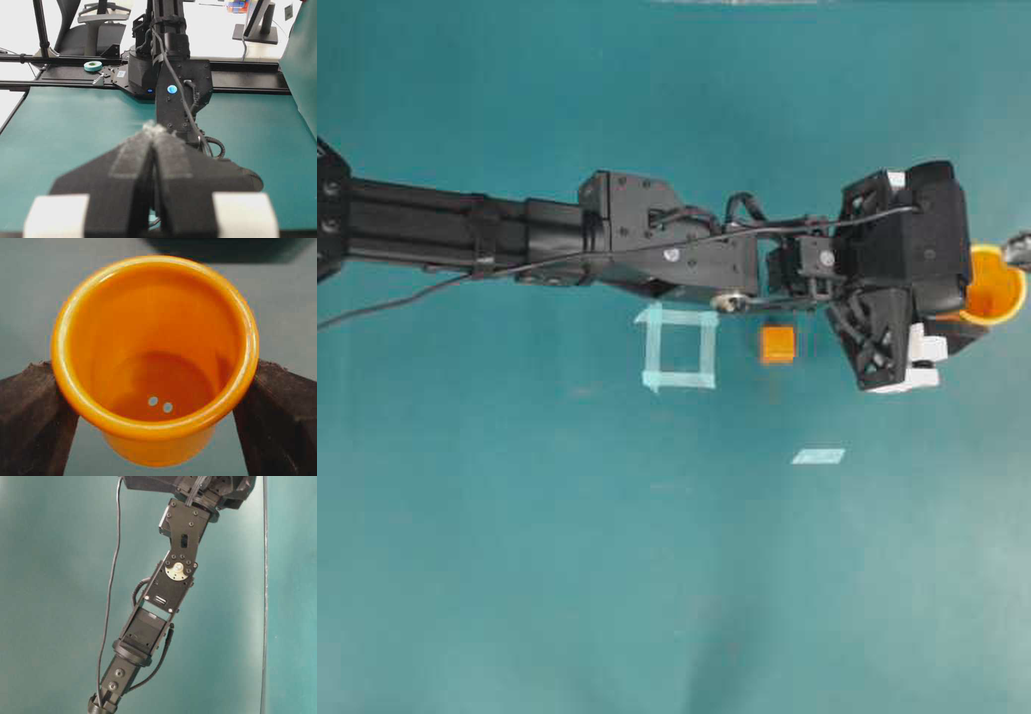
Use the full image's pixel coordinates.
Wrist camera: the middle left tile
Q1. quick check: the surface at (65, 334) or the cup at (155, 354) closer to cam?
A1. surface at (65, 334)

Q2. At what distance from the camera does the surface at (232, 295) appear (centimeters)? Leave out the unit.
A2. 12.7

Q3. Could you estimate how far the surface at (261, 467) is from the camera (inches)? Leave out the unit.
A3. 4.7

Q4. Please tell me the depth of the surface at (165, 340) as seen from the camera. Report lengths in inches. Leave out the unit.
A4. 6.2

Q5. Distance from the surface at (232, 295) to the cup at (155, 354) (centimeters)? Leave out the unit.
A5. 4.2

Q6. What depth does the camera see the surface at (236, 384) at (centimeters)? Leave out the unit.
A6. 11.2

